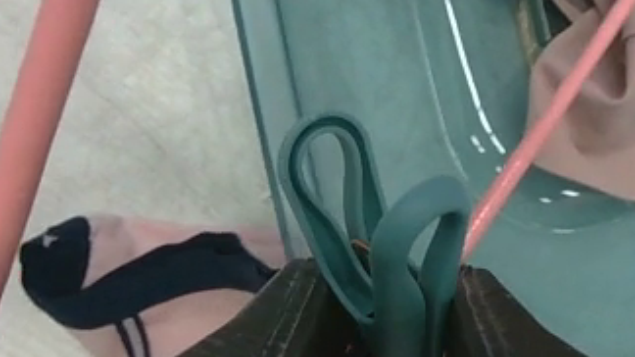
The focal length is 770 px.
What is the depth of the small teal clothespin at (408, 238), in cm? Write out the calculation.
Physical size ≈ 2.7 cm
Edge pixels: (326, 278), (469, 209)
Size in pixels = √((469 - 326)² + (278 - 209)²) = 159 px
Depth = focal length × physical size / size in pixels = 770 × 2.7 / 159 = 13.1 cm
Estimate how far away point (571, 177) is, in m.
0.279
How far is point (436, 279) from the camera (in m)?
0.128
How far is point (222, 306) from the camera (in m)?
0.244
